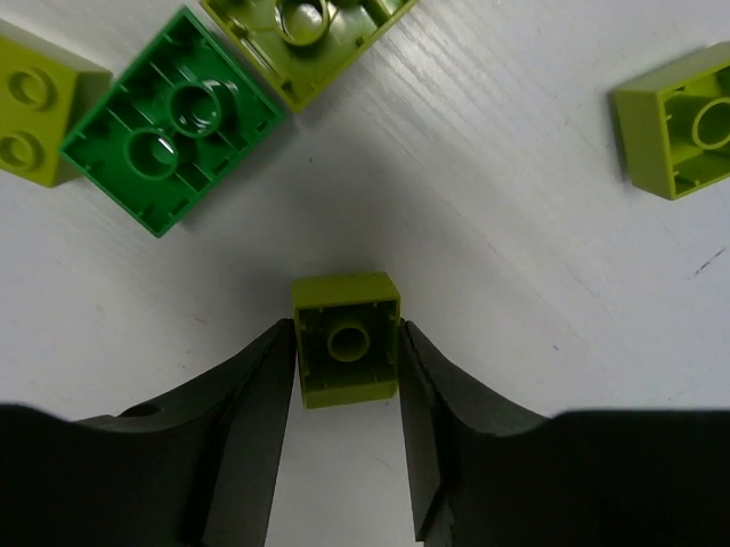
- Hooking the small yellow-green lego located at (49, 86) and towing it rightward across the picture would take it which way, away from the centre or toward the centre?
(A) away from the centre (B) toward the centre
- B
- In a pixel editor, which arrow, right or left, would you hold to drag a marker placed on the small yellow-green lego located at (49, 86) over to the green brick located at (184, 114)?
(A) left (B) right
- B
